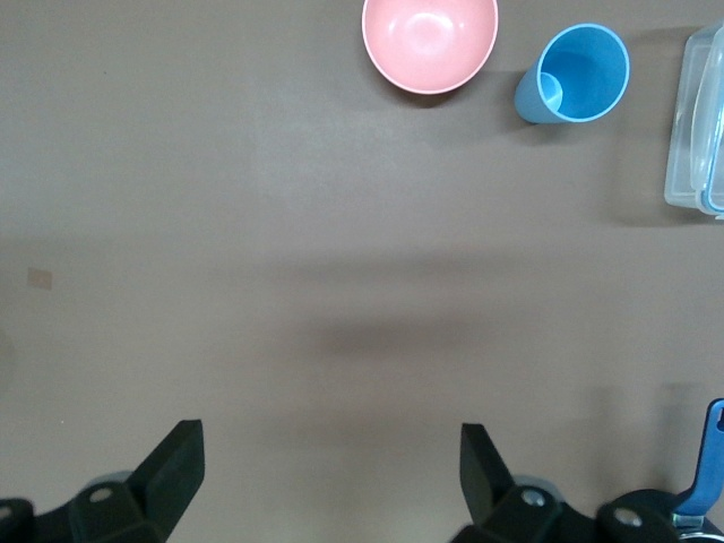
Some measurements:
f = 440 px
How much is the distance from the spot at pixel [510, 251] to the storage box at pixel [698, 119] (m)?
Looks like 0.235 meters.
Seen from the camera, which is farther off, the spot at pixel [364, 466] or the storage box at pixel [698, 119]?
The spot at pixel [364, 466] sits farther back.
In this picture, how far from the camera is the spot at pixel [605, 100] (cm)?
It's roughly 40.7 centimeters from the lens.
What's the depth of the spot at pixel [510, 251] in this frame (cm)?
It's about 52.8 centimeters away.
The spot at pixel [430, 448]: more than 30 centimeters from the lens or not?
yep
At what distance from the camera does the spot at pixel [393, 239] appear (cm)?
52.6 centimeters or so.
